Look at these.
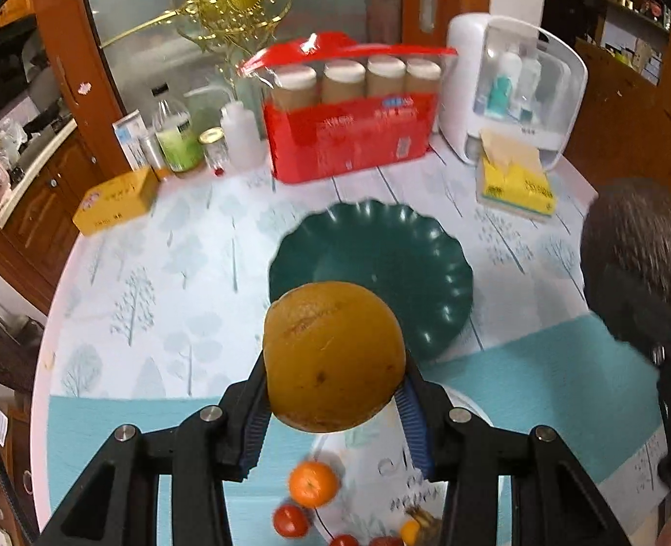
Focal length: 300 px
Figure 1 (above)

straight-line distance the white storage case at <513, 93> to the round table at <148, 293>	0.716 m
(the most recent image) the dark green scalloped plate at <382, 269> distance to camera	0.370 m
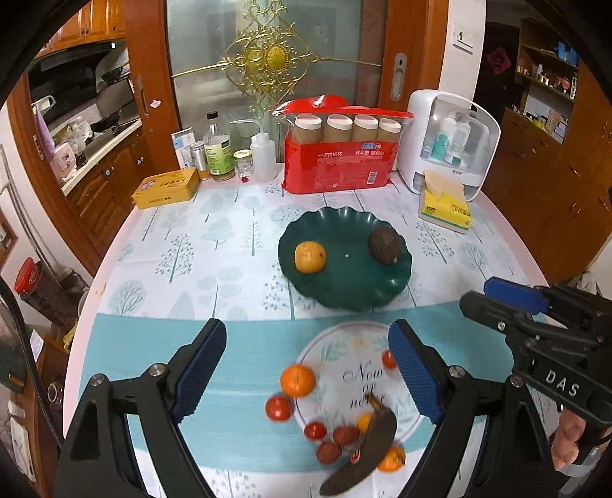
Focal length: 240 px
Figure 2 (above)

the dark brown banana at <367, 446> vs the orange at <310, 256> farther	the orange
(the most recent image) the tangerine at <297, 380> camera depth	0.261 m
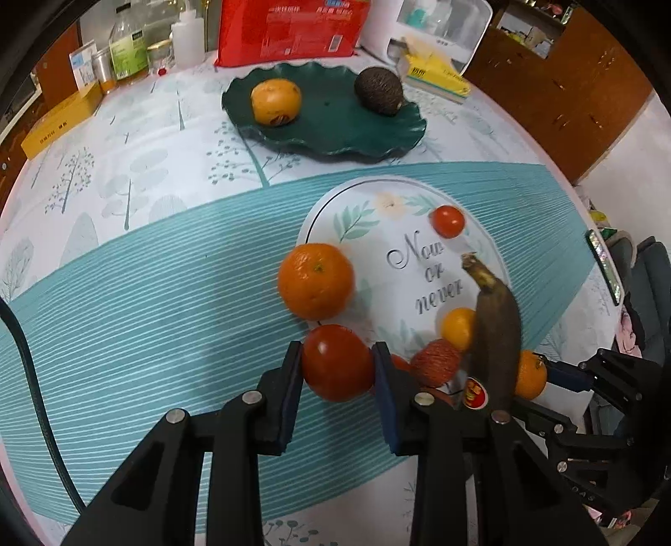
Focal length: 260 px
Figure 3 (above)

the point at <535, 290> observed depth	0.220 m
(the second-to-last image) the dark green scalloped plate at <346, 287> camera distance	0.387 m
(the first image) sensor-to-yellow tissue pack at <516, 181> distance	0.396 m
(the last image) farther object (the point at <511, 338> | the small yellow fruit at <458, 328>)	the small yellow fruit at <458, 328>
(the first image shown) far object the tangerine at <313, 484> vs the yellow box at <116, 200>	the yellow box
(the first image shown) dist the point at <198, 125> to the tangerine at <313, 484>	0.588 m
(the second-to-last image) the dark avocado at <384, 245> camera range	0.389 m
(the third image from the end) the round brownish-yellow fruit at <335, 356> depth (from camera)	0.091 m
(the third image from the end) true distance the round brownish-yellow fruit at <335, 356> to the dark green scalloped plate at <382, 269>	0.287 m
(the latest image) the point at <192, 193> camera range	0.184 m
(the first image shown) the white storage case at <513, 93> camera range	0.422 m
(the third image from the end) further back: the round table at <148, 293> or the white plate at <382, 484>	the round table
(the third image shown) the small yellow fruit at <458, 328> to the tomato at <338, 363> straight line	0.095 m
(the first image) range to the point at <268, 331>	0.100 m
